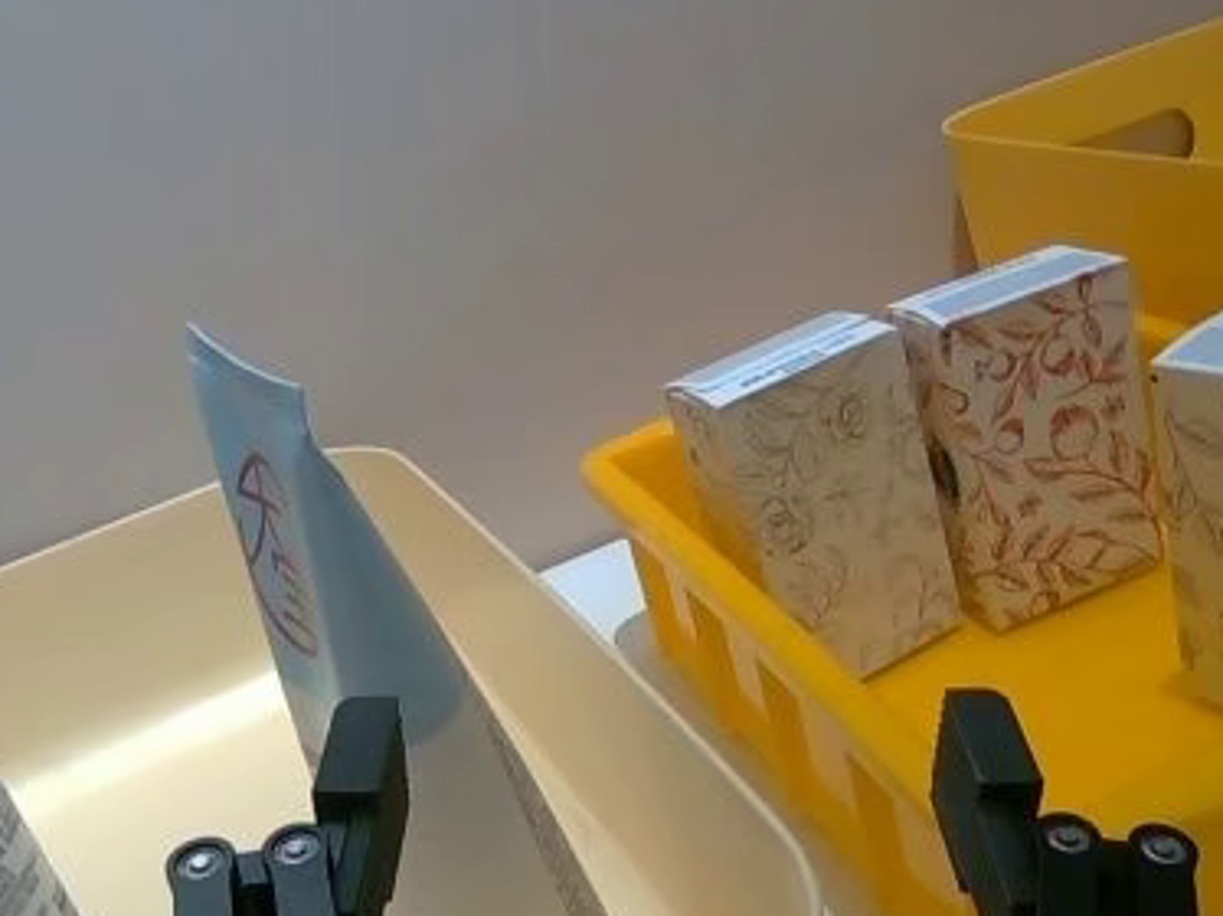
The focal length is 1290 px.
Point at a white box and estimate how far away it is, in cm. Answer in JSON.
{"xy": [802, 430], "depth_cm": 35.5}
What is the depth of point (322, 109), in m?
0.44
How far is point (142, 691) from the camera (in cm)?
46.5
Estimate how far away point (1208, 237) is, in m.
0.39
